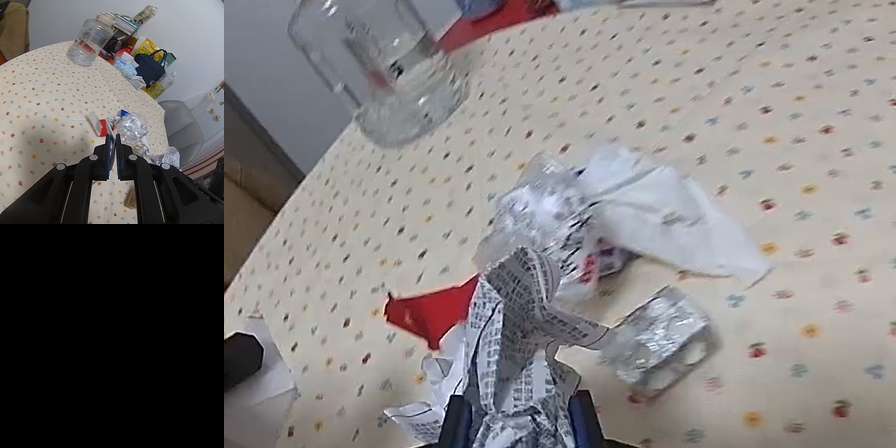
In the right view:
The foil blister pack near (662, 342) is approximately 0.043 m in width.
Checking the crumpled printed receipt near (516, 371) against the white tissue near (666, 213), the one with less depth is the crumpled printed receipt.
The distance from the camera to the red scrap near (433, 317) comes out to 0.292 m.
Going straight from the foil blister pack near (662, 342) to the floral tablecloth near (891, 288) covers 0.111 m.
